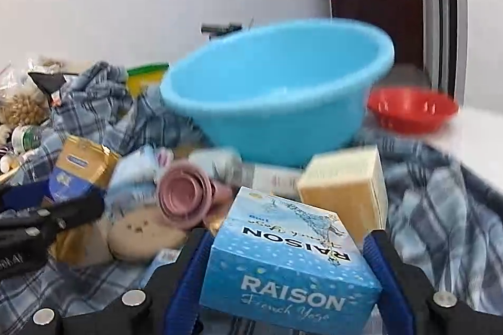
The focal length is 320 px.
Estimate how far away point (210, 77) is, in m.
0.488
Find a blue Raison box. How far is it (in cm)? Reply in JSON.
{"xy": [285, 263], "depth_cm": 9.4}
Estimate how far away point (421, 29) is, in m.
3.710
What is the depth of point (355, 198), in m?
0.229
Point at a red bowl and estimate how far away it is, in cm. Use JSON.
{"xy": [393, 102], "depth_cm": 54.2}
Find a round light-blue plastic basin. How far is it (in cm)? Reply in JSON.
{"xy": [282, 114], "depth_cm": 31.6}
